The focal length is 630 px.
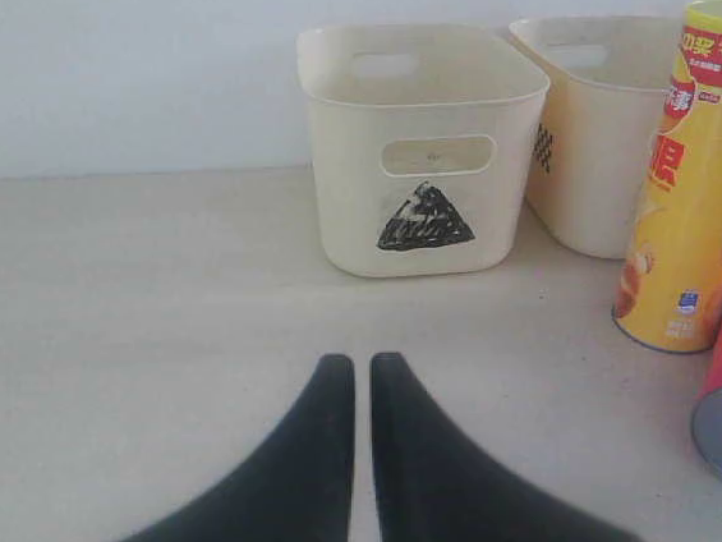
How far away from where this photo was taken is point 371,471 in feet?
0.335

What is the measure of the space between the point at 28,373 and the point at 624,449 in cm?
35.5

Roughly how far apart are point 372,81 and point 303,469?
603 mm

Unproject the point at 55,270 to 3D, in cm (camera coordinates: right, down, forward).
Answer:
(-24.0, -0.1, 50.0)

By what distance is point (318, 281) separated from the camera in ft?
1.590

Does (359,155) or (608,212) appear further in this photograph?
(608,212)

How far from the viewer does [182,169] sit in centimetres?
67.6

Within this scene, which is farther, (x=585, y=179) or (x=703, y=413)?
(x=585, y=179)

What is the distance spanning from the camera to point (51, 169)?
0.661 m

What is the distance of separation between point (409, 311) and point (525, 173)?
5.23 inches

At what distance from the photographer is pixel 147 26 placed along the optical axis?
59.5 cm

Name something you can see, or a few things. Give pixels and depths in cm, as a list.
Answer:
- bare table (111, 304): 46.0 cm

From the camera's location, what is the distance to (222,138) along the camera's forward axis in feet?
2.175

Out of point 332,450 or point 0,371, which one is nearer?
point 332,450

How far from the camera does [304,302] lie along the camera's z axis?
462 millimetres

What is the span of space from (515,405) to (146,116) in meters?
0.473

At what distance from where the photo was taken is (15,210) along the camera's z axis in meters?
0.588

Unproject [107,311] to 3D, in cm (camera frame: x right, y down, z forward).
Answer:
(-18.1, 2.9, 45.4)
